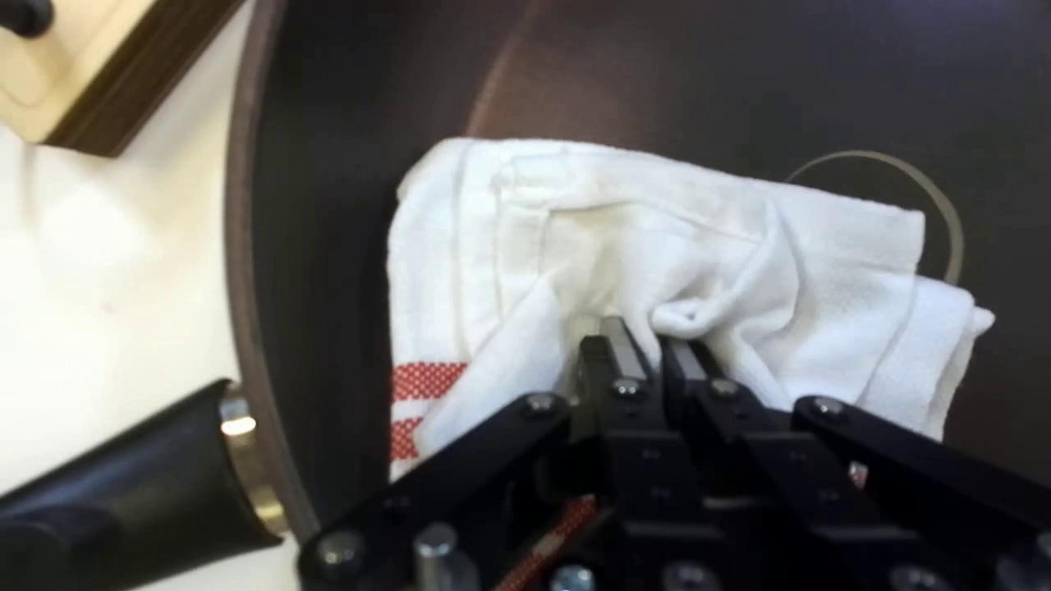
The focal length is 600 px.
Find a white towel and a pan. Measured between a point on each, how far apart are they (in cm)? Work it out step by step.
White towel: at (556, 235), depth ≈ 15.5 cm
Pan: at (757, 89), depth ≈ 17.8 cm
Difference in the image plane ≈ 7.6 cm
Depth difference = 17.8 - 15.5 = 2.3 cm
Straight-line distance = sqrt(difference in the image plane^2 + depth difference^2) = sqrt(7.6^2 + 2.3^2) = 7.9 cm
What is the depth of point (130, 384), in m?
0.20
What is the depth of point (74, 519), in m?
0.13
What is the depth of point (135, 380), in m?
0.20
